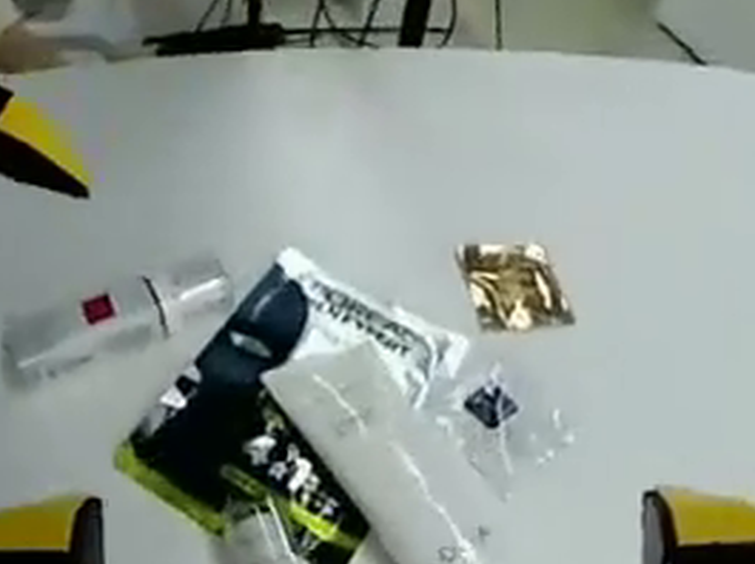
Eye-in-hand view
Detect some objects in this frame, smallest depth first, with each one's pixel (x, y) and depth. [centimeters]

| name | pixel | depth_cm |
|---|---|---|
| clear bottle | [132, 314] | 28.3 |
| clear plastic packet | [494, 414] | 30.5 |
| gold foil packet | [511, 286] | 37.1 |

